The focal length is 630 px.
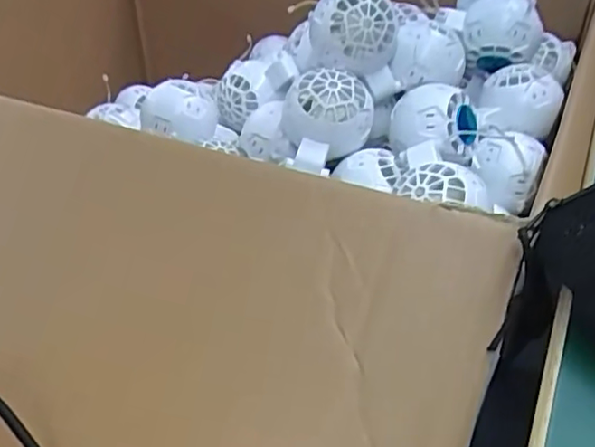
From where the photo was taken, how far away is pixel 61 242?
15.81 inches

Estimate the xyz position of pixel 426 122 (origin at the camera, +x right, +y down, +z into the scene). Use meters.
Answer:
(0.086, -0.067, 0.419)

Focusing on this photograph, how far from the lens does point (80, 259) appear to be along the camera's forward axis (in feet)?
1.314

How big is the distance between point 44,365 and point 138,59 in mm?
458

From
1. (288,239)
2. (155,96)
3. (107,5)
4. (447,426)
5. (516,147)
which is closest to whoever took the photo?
(447,426)

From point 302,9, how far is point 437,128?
20.6cm

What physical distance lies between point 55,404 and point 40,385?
17 millimetres

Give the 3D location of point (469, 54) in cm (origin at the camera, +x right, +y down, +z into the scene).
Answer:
(13.3, -13.0, 48.7)

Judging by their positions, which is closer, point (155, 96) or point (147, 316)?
point (147, 316)

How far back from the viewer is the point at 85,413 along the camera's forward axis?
432 mm

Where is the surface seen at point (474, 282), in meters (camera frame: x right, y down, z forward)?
(0.085, 0.028, 0.302)

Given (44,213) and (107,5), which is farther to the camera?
(107,5)

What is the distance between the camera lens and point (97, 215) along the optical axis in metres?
0.394

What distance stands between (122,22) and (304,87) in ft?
1.385

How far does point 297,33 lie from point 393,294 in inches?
11.34

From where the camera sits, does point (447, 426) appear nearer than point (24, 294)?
Yes

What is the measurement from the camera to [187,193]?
1.219 ft

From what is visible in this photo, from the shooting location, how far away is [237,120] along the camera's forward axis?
519 millimetres

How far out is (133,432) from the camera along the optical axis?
43.5 centimetres

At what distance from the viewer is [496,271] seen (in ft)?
0.987

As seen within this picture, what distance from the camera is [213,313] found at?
39.9cm

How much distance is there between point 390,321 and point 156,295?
166 millimetres

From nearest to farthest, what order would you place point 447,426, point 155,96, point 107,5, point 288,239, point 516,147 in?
1. point 447,426
2. point 288,239
3. point 516,147
4. point 155,96
5. point 107,5
